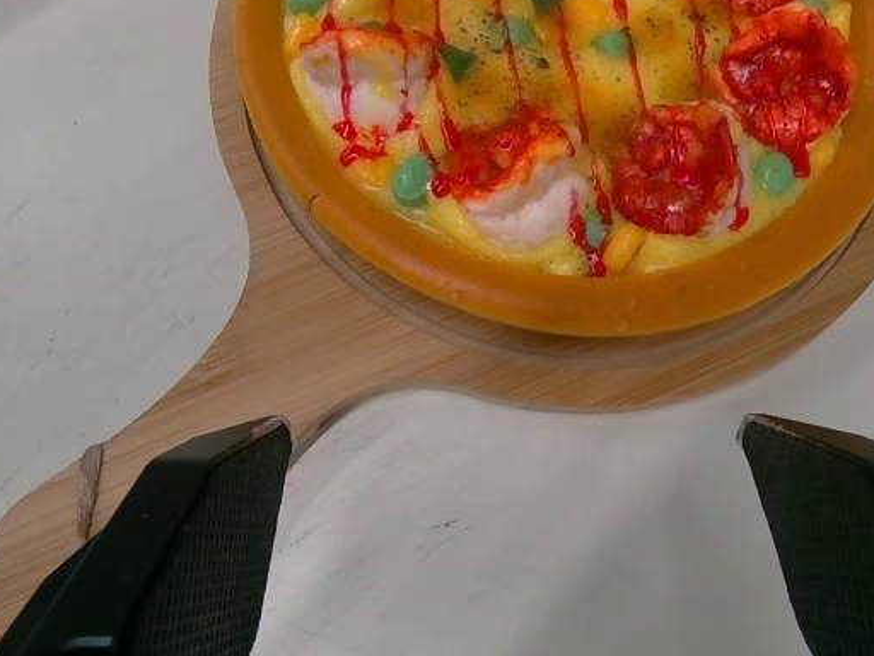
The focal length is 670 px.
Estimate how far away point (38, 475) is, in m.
0.15
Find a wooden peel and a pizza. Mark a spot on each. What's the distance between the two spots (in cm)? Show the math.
Wooden peel: pixel (321, 335), depth ≈ 15.5 cm
Pizza: pixel (579, 118), depth ≈ 14.9 cm
Offset across the image ≈ 7.6 cm
Depth offset = 15.5 − 14.9 = 0.6 cm
Total distance = √(offset across the image² + depth offset²) = √(7.6² + 0.6²) = 7.6 cm
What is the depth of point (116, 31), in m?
0.19
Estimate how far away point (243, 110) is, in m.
0.17
